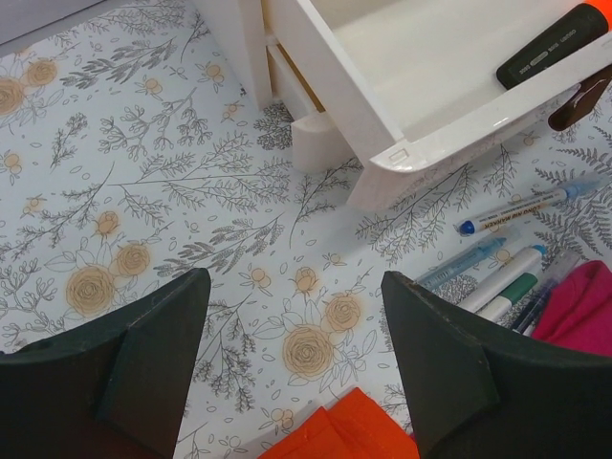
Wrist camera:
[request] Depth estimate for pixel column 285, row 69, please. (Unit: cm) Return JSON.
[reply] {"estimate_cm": 26.6}
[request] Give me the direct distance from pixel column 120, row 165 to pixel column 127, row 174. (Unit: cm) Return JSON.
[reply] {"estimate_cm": 1.0}
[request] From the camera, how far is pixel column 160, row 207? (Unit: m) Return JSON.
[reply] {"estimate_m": 0.317}
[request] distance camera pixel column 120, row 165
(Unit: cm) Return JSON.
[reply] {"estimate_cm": 32.5}
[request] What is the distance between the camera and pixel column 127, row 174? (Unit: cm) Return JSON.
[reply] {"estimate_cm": 32.3}
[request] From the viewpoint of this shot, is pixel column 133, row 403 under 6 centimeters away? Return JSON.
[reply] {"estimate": false}
